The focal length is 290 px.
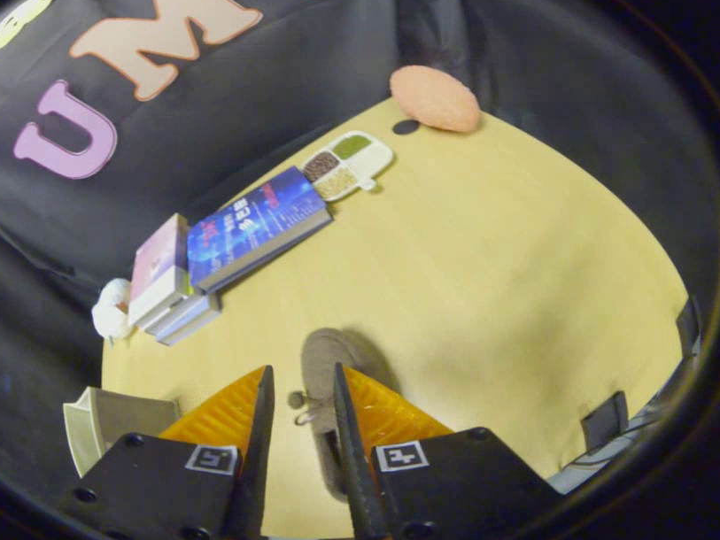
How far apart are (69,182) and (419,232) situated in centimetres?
94.9

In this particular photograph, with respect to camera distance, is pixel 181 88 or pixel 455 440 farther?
pixel 181 88

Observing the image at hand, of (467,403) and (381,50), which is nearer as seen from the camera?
(467,403)

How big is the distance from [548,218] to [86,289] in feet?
4.41

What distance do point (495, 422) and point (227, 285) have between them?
496mm

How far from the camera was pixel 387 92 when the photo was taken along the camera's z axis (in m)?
0.70

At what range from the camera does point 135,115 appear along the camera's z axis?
468 mm

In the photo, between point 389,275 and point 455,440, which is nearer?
point 455,440

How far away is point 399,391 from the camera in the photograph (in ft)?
0.96

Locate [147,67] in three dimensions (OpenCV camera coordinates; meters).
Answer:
(-0.477, -0.570, 0.380)

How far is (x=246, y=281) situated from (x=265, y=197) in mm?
185

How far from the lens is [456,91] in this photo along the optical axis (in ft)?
1.37

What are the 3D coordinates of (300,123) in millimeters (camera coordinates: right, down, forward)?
(-149, -469, 701)

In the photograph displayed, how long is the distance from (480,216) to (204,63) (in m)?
0.72

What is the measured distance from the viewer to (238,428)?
0.264ft

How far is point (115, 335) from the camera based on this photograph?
51.4 centimetres

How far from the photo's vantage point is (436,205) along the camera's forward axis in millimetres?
405

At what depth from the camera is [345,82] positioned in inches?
25.19

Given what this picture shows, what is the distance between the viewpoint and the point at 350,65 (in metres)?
0.60

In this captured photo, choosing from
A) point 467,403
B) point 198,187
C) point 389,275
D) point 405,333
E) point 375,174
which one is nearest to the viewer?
point 467,403

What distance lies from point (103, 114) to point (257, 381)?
838mm

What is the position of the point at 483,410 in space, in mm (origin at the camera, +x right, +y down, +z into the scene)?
(134, 162, 245)

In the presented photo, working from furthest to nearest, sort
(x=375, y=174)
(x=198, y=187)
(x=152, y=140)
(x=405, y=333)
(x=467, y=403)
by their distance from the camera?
(x=198, y=187)
(x=152, y=140)
(x=375, y=174)
(x=405, y=333)
(x=467, y=403)
